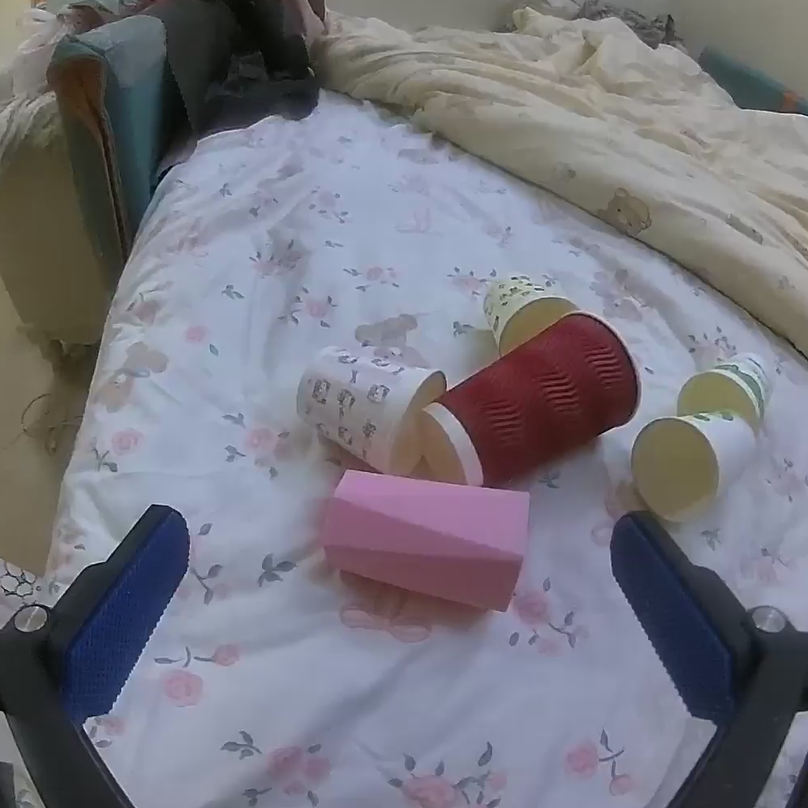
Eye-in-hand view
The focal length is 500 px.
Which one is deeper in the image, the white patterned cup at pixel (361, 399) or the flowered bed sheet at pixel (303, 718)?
the white patterned cup
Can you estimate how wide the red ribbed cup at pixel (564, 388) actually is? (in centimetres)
7.2 centimetres
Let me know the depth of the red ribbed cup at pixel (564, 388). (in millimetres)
278 millimetres
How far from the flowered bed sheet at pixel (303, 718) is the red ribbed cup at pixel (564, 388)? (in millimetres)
225 millimetres
